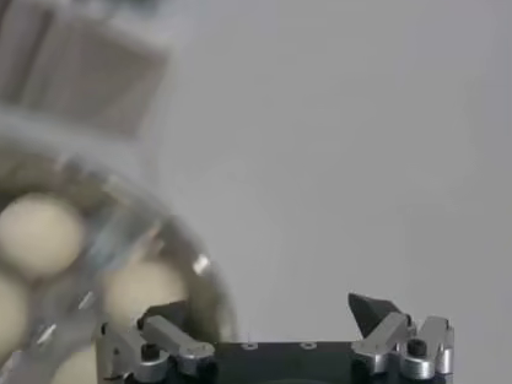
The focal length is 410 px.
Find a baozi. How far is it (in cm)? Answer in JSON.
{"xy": [37, 233], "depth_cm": 35.4}
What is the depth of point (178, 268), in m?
0.406
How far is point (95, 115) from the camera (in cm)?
108.4
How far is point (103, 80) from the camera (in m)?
1.081
